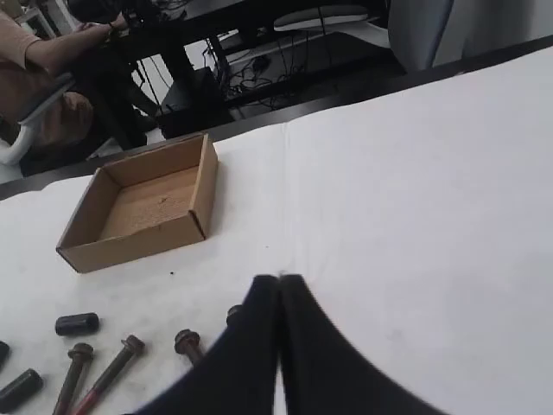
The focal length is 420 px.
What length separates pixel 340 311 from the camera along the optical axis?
0.32 metres

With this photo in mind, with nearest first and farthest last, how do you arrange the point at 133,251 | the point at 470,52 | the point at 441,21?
the point at 133,251
the point at 441,21
the point at 470,52

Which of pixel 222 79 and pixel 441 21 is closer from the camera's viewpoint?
pixel 441 21

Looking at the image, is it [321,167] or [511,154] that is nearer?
[511,154]

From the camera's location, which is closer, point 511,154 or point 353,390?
point 353,390

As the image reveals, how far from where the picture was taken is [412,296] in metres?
0.31

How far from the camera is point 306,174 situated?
0.47 metres

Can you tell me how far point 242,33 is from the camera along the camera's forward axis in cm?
311.7

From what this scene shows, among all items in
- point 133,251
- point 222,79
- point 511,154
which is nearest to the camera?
point 511,154

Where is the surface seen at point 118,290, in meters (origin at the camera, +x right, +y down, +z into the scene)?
(-0.155, 0.099, 0.420)

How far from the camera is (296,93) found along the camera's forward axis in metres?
2.25

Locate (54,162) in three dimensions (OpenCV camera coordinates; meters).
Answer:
(-0.833, -0.101, 1.600)

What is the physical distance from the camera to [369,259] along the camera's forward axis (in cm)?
35.2

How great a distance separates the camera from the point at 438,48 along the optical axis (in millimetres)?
715

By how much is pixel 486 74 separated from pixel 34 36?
1290 mm

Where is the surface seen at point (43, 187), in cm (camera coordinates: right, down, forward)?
(-36.2, -0.3, 66.5)

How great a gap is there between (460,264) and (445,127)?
0.618 ft

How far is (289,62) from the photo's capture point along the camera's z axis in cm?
245.8

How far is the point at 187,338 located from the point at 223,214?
157 mm

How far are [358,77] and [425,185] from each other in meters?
1.89

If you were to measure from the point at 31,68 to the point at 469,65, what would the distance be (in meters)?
1.34

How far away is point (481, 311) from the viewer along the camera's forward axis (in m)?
0.29

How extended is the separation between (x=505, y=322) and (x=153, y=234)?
312 mm
